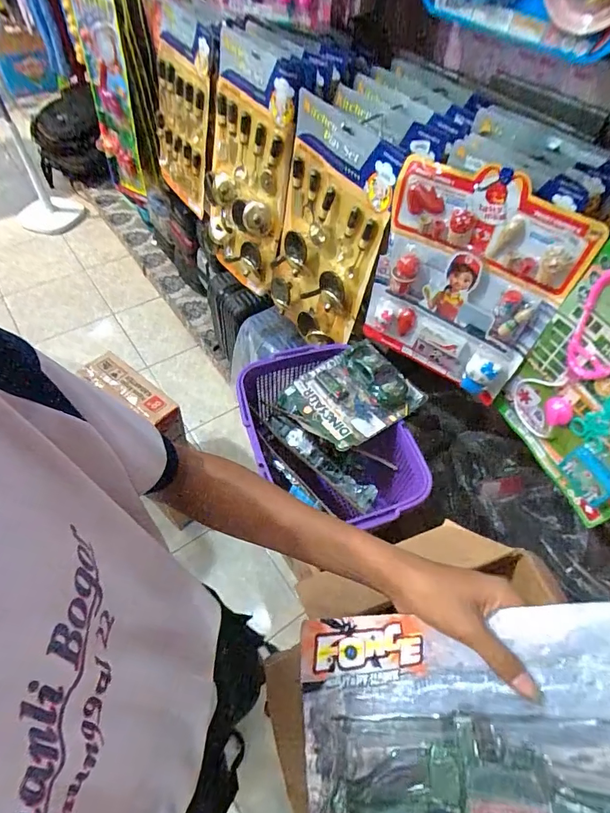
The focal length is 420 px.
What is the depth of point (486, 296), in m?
0.711
